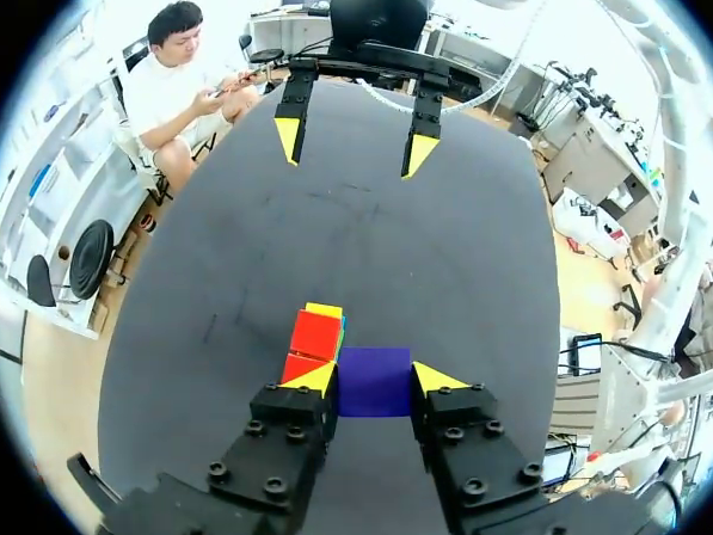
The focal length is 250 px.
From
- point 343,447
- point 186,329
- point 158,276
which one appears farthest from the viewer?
point 158,276

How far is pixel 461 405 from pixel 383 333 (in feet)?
0.744

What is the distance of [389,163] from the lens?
404mm

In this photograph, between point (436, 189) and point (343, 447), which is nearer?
point (343, 447)

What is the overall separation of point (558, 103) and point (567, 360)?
2.221 m

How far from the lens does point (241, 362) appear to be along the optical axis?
26.0 centimetres

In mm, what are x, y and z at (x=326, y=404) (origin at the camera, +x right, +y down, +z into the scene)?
(-11, 48, 78)

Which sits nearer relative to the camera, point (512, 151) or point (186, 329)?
point (186, 329)

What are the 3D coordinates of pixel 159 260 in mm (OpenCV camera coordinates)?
(-304, -11, 299)

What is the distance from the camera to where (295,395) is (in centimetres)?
7.3

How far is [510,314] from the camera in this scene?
1.010 feet

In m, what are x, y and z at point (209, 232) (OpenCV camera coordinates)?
(-0.218, -0.052, 0.325)

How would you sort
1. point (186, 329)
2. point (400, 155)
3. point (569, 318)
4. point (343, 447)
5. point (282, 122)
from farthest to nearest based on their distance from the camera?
point (569, 318), point (400, 155), point (186, 329), point (343, 447), point (282, 122)

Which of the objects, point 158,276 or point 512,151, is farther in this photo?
point 512,151

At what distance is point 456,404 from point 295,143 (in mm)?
192

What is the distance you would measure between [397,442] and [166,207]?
1.644 m

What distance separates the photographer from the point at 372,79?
177 mm

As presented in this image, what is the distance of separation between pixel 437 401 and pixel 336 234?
288mm

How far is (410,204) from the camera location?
1.212 feet

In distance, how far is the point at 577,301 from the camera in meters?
1.168

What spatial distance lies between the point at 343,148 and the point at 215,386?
415mm

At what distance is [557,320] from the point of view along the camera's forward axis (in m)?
0.307

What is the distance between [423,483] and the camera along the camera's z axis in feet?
0.689
